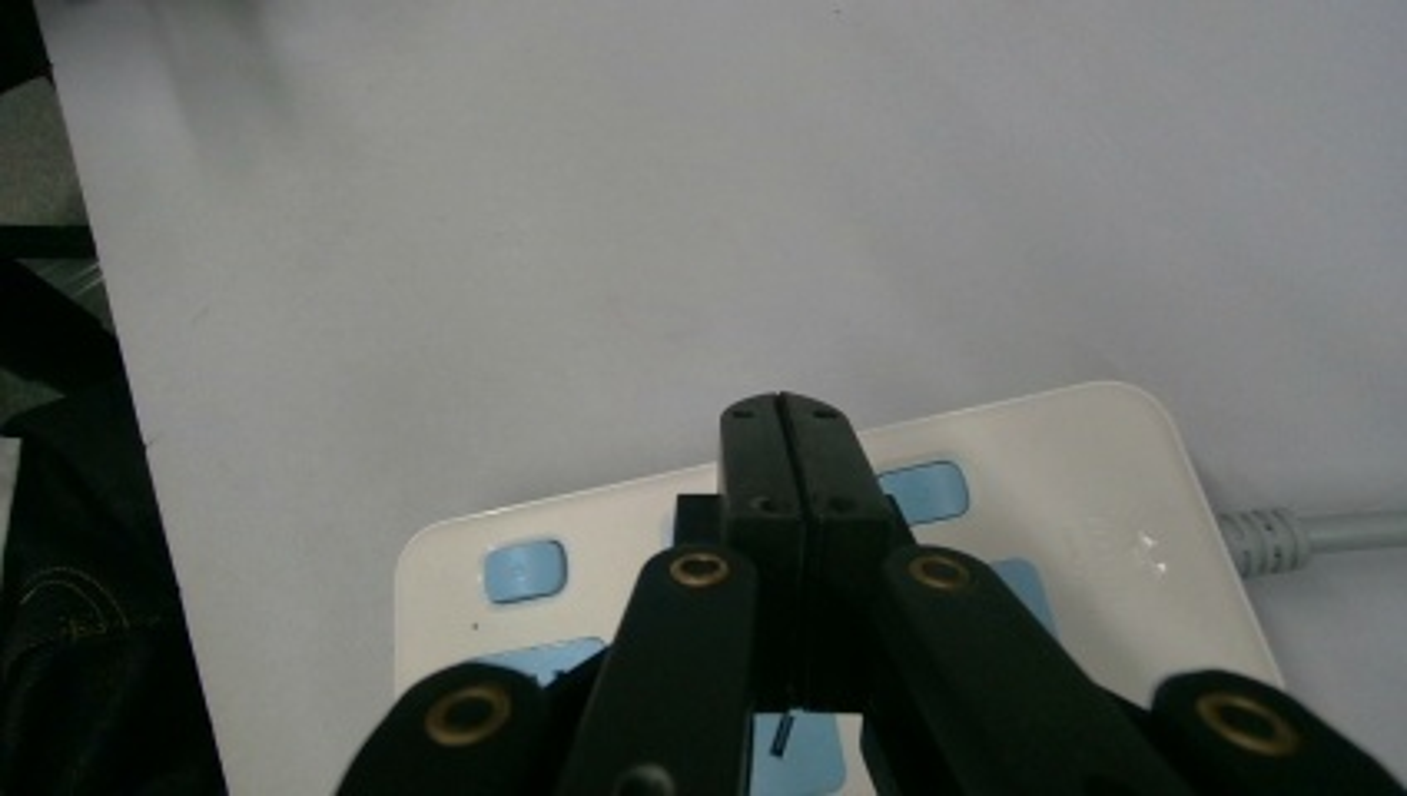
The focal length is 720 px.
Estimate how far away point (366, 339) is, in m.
0.223
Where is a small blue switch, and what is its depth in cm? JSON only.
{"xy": [525, 568], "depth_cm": 15.4}
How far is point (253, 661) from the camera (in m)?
0.196
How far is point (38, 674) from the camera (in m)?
0.287
